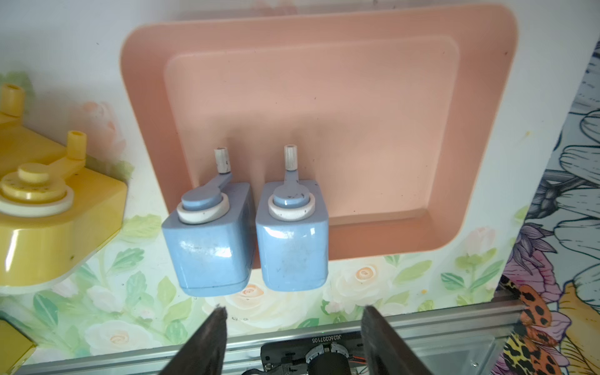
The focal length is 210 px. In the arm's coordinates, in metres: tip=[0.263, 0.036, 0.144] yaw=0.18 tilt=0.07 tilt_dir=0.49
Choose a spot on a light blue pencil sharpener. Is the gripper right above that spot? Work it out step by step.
Light blue pencil sharpener: at (292, 217)
Where the gripper would land: (290, 237)
Gap right in the picture ≈ 0.002 m
Gap up in the picture ≈ 0.012 m
Picture right, in the arm's axes = (cos(yaw), sin(yaw)) = (cos(0.18), sin(0.18)) = (0.984, 0.179)
Picture up, in the arm's axes = (-sin(yaw), cos(yaw)) = (-0.179, 0.984)
Move = gap right × picture right + gap up × picture up = 0.002 × (0.984, 0.179) + 0.012 × (-0.179, 0.984) = (0.000, 0.012) m
Goal = tip + move = (0.263, 0.036) + (0.000, 0.012) = (0.263, 0.048) m
Distance to move = √(0.000² + 0.012²) = 0.012 m
Lined up (within 0.02 m)? 0.012 < 0.02, so yes
